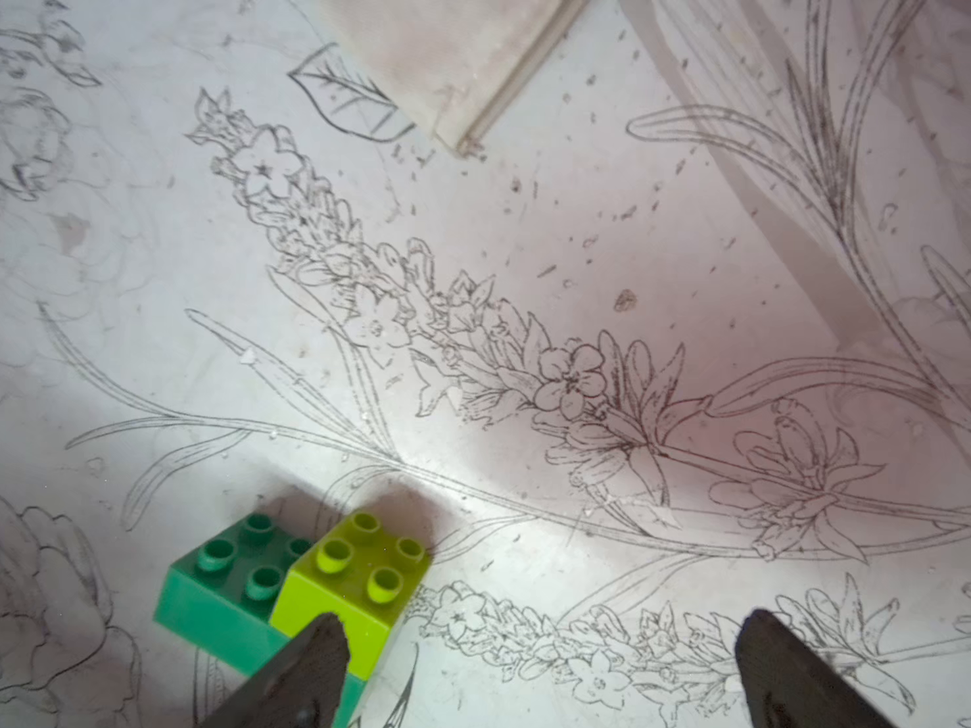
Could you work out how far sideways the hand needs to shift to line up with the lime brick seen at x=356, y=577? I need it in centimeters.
Left: 5.2 centimeters
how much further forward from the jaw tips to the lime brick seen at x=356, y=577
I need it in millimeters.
25 millimeters
